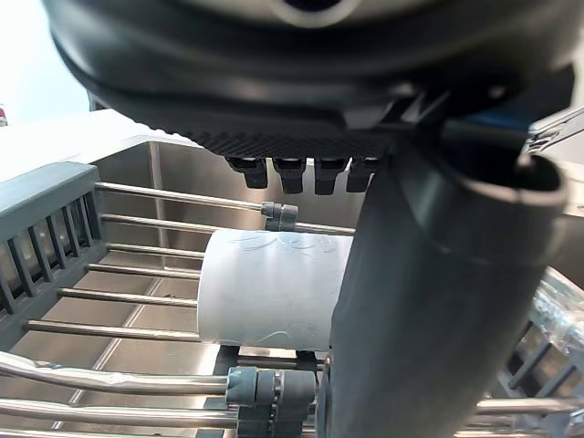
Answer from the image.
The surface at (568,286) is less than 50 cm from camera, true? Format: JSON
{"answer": true}
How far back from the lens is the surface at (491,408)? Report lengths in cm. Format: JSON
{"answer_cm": 14.0}
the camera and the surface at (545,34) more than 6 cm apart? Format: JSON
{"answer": false}
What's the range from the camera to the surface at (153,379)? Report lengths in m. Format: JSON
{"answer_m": 0.111}
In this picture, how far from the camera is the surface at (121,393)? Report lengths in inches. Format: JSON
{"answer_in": 4.5}
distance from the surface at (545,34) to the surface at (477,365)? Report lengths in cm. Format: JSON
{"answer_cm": 5.6}
